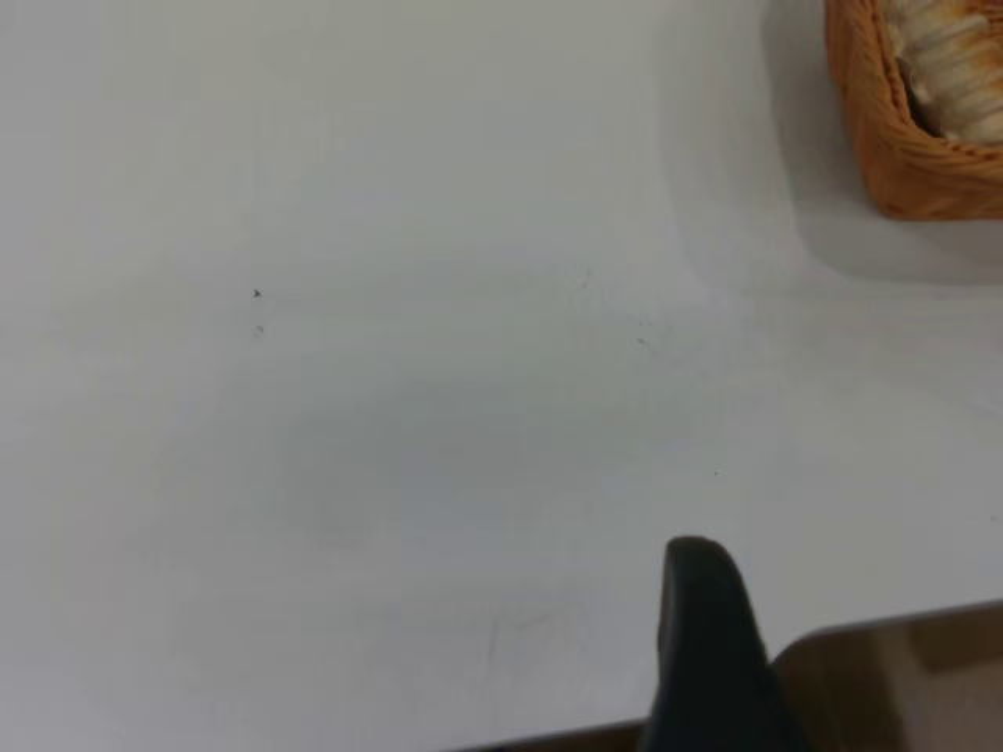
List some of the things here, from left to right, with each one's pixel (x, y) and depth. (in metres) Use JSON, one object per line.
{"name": "brown wicker basket", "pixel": [909, 173], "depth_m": 0.450}
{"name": "beige ribbed item", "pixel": [947, 55], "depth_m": 0.471}

